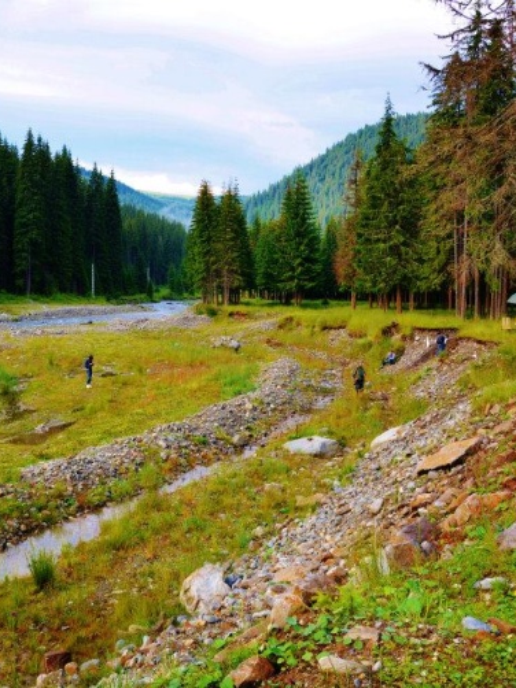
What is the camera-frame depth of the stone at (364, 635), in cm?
520.5
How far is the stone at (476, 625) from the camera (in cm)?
504.7
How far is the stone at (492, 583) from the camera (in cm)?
584.4
